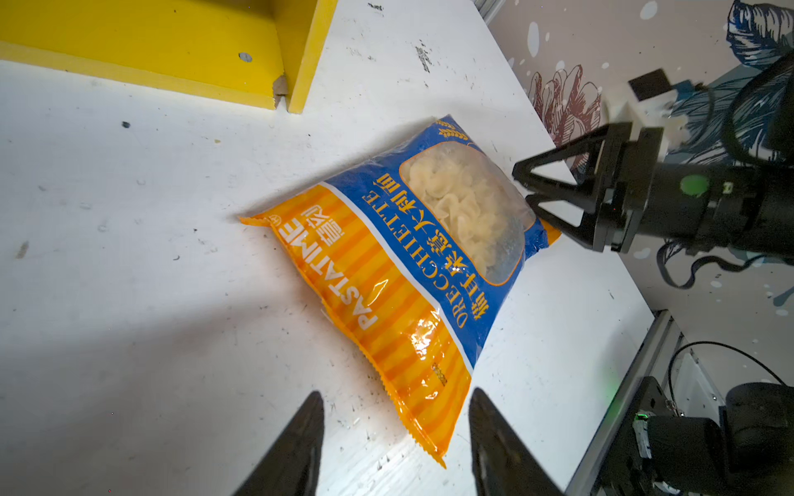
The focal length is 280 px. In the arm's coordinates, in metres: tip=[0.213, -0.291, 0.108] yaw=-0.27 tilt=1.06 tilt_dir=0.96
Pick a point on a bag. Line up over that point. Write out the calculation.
Bag: pixel (409, 238)
Spot straight below the gripper: (308, 405)
Error right in the picture ≈ 0.042 m
Error up in the picture ≈ 0.095 m
Picture right, in the arm's axes = (cos(yaw), sin(yaw)) = (cos(-0.27), sin(-0.27)) = (0.964, -0.267)
Picture up, in the arm's axes = (-sin(yaw), cos(yaw)) = (0.267, 0.964)
Move = error right · picture right + error up · picture up = 0.042 · (0.964, -0.267) + 0.095 · (0.267, 0.964) = (0.066, 0.080) m
Goal = tip + move = (0.213, -0.291) + (0.066, 0.080) = (0.279, -0.211) m
Length of the move = √(0.066² + 0.080²) = 0.104 m
Lined up already (within 0.02 m)? 0.104 ≥ 0.02, so no
